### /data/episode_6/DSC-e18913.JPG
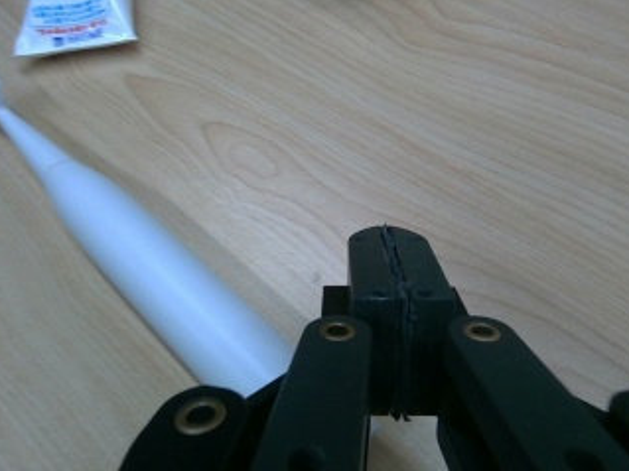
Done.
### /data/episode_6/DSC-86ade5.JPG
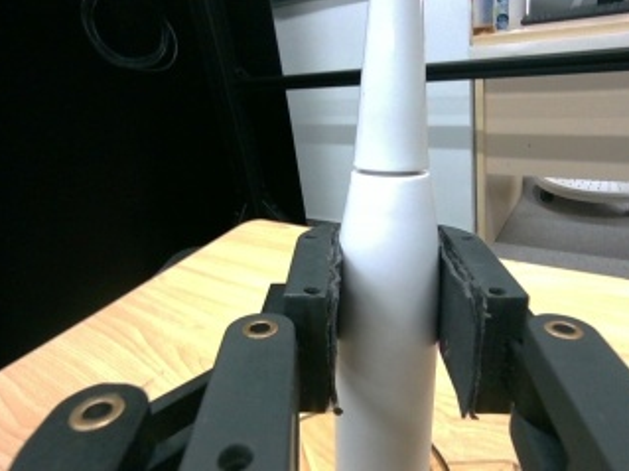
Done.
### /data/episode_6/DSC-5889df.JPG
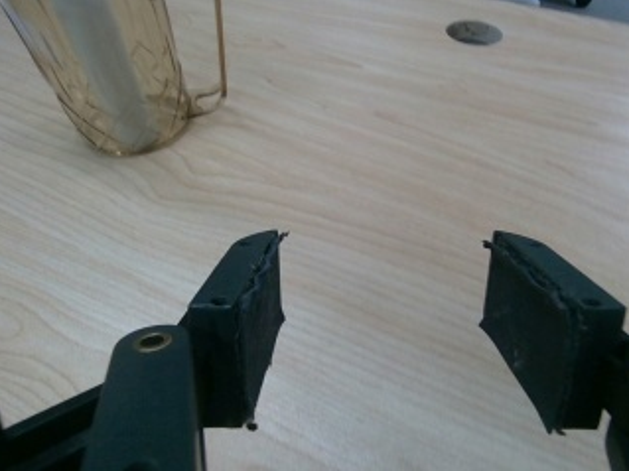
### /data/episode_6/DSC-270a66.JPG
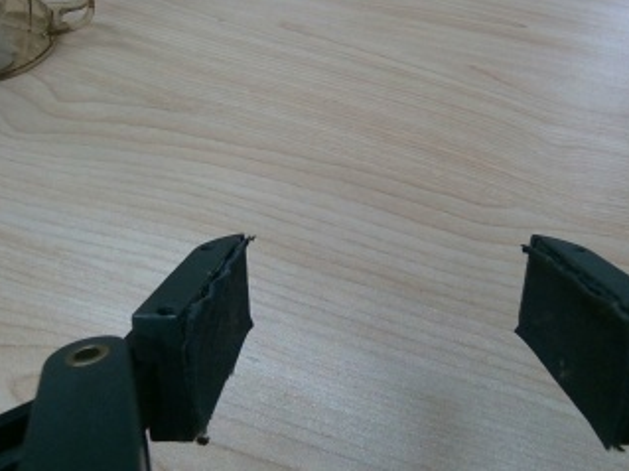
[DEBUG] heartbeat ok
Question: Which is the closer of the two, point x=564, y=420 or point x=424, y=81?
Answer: Point x=564, y=420

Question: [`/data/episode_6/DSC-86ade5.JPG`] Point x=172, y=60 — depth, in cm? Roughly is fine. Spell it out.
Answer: One hundred thirty-nine centimetres

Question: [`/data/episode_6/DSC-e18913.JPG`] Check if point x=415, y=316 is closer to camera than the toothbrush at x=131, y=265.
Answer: Yes

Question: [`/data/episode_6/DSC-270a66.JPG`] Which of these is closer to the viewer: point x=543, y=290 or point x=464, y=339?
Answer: Point x=543, y=290

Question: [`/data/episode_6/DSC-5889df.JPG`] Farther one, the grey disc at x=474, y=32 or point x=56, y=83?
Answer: The grey disc at x=474, y=32

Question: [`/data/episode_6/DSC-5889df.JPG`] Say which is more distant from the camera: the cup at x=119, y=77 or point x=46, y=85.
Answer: Point x=46, y=85

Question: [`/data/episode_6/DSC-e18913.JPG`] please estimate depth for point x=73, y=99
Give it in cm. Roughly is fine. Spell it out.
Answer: Twenty-one centimetres

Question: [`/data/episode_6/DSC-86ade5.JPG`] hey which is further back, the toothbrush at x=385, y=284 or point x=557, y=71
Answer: Point x=557, y=71

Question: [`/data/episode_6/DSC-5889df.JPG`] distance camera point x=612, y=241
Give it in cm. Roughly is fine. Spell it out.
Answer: Twenty-one centimetres

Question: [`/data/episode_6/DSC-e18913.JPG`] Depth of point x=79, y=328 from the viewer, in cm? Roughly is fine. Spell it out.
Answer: Sixteen centimetres

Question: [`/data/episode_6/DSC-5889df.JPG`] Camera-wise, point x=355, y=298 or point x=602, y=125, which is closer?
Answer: Point x=355, y=298

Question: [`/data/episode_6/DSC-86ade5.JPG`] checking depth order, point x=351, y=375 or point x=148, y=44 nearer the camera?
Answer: Point x=351, y=375

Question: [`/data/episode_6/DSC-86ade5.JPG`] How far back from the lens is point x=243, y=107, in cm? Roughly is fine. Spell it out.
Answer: One hundred forty-one centimetres

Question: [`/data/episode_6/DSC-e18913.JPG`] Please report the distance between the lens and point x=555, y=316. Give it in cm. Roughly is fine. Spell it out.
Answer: Thirteen centimetres

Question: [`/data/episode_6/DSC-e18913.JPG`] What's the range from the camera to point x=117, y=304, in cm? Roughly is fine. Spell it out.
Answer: Sixteen centimetres

